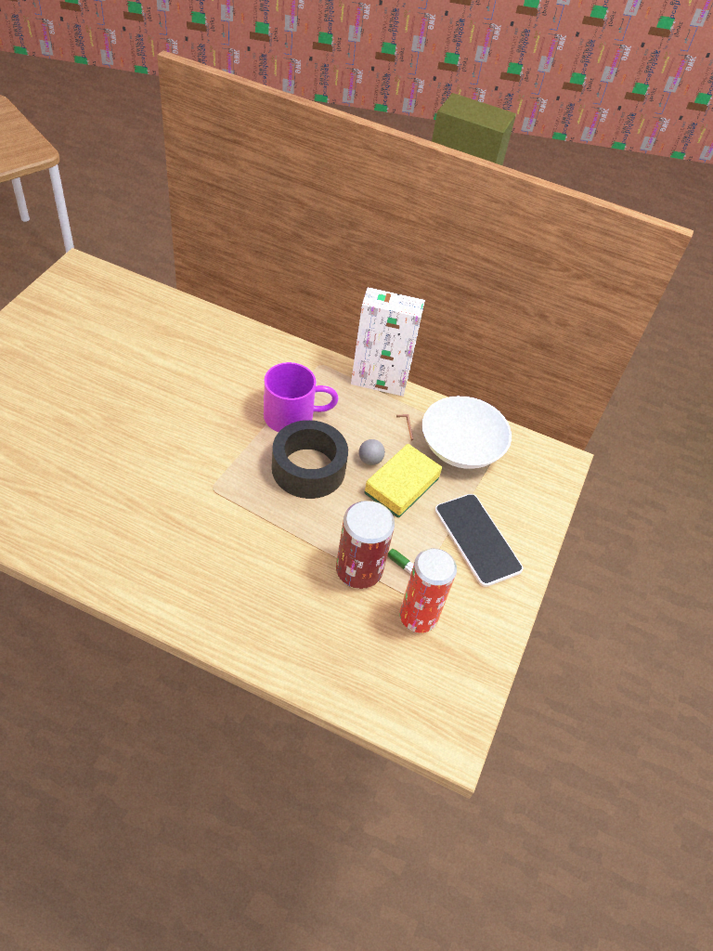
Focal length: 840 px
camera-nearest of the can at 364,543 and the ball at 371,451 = can
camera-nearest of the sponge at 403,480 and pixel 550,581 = sponge at 403,480
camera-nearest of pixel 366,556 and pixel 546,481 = pixel 366,556
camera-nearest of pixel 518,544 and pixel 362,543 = pixel 362,543
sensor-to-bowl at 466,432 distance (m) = 1.33
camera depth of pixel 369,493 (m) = 1.23
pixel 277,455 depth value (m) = 1.21
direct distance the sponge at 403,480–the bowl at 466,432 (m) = 0.17
